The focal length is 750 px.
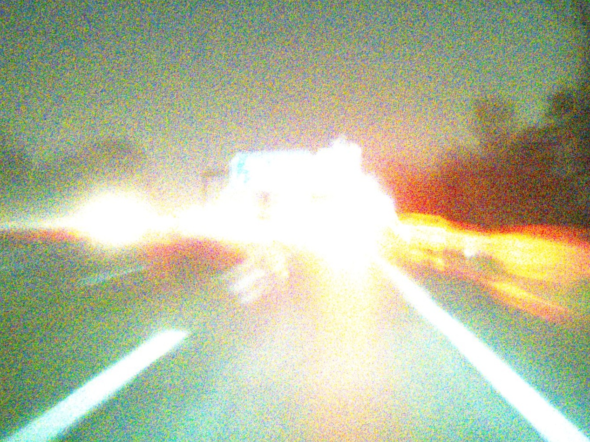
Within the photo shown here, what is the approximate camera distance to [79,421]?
5.82 metres

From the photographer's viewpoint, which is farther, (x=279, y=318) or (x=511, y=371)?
(x=279, y=318)

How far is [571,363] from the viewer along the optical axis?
7.91 metres

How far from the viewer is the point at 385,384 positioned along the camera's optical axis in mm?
7068

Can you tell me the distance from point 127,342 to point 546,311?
6879 mm

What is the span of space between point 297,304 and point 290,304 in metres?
0.29

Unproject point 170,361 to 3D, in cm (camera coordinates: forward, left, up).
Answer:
(806, 130, -141)

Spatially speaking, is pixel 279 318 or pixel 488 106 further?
pixel 488 106

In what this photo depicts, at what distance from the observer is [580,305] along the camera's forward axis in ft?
45.6

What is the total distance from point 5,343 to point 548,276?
1203 centimetres

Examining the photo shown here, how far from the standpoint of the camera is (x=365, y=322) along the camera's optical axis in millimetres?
11328

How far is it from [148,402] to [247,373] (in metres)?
1.40

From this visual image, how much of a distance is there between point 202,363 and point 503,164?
31524 mm

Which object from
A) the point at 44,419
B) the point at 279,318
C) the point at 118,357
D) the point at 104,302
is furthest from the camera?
the point at 104,302

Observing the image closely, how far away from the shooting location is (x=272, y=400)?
20.8 feet

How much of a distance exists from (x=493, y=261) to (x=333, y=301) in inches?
486

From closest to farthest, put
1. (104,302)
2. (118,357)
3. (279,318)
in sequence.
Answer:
1. (118,357)
2. (279,318)
3. (104,302)

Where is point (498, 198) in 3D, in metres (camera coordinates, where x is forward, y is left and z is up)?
(36.05, -9.95, 1.05)

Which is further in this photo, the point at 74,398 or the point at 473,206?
the point at 473,206

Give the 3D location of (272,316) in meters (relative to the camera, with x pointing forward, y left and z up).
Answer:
(11.84, 0.34, -1.42)

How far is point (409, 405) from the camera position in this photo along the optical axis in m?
6.24

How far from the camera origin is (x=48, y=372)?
765 centimetres

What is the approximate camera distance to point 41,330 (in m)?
10.5
